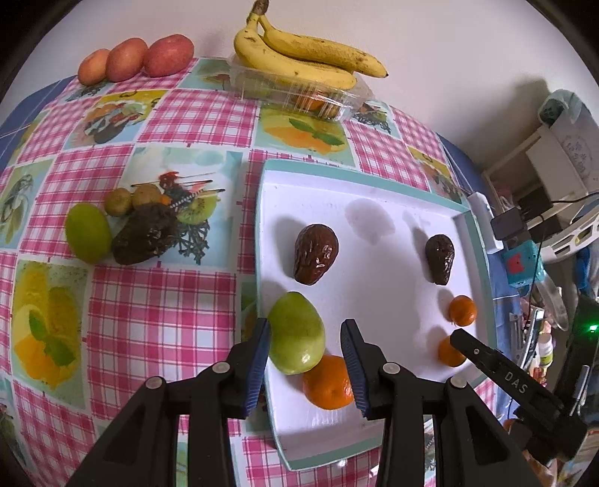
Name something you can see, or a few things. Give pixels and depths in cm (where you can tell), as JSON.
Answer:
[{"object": "white tray", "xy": [374, 195], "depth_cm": 23.2}, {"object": "dark avocado", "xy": [146, 234], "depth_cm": 12.7}, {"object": "orange", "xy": [328, 382], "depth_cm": 13.2}, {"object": "green fruit", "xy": [88, 232]}, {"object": "green pear", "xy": [297, 332], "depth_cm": 13.1}]

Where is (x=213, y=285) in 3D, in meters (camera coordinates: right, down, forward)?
(-0.067, 0.016, 0.160)

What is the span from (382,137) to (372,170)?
11.6cm

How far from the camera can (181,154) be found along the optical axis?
0.180 meters

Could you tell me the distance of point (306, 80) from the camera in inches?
7.88

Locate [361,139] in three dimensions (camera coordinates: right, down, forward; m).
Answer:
(0.079, -0.168, 0.274)

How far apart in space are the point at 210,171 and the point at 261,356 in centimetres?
16.8

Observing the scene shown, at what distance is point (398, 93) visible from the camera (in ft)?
1.125

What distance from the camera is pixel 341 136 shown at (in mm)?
261

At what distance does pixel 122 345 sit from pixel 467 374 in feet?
1.199

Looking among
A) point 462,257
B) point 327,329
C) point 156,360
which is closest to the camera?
point 156,360

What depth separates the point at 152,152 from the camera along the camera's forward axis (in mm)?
170

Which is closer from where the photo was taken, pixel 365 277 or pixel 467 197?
pixel 365 277

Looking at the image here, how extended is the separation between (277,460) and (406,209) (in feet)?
0.945

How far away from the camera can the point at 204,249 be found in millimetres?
166

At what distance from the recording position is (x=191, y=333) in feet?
0.472

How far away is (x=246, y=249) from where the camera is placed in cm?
17.8

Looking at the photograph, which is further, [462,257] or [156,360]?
[462,257]
